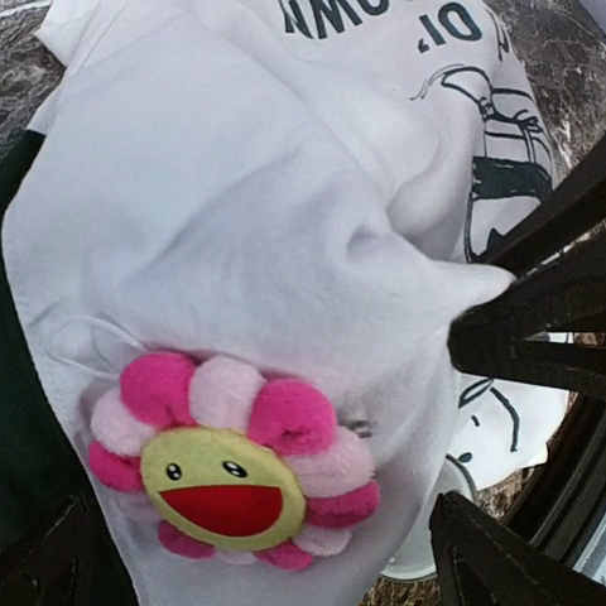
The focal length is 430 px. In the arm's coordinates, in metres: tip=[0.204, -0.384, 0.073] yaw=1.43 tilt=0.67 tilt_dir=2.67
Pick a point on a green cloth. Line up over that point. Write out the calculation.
Green cloth: at (30, 466)
Going straight down, the gripper lands at: (254, 530)
Offset right in the picture ≈ -0.057 m
Offset up in the picture ≈ 0.011 m
Picture right, in the arm's axes = (cos(yaw), sin(yaw)) = (cos(1.43), sin(1.43)) = (0.140, 0.990)
Picture up, in the arm's axes = (-sin(yaw), cos(yaw)) = (-0.990, 0.140)
Move = offset right * picture right + offset up * picture up = -0.057 * (0.140, 0.990) + 0.011 * (-0.990, 0.140) = (-0.019, -0.055) m
Goal = tip + move = (0.204, -0.384) + (-0.019, -0.055) = (0.185, -0.439) m
Distance to move = sqrt((-0.019)^2 + (-0.055)^2) = 0.058 m
Lined up before moving (within 0.02 m)? 0.058 >= 0.02, so no
